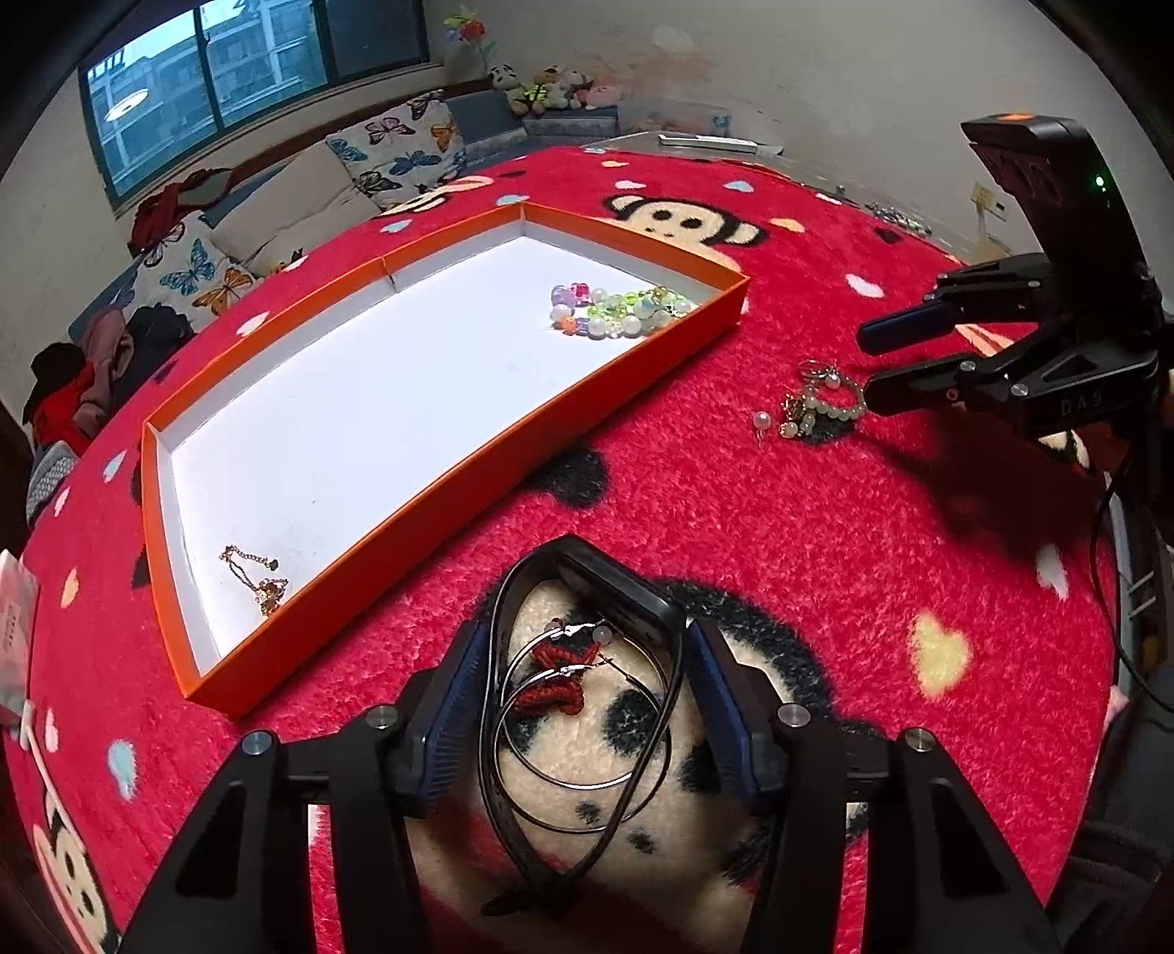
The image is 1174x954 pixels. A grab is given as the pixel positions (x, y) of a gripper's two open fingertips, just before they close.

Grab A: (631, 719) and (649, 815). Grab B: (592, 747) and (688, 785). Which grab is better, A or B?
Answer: B

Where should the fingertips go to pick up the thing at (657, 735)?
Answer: [[596, 750], [684, 783]]

